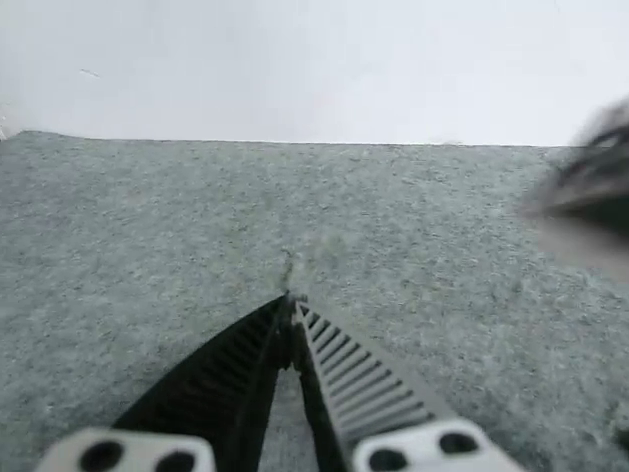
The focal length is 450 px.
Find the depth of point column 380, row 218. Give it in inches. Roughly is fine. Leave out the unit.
14

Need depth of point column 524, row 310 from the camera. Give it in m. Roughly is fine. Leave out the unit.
0.27

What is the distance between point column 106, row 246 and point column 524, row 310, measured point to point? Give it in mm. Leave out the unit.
295

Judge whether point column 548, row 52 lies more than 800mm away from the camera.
No

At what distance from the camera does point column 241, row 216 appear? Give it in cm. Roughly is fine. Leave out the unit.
37

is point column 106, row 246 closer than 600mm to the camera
Yes

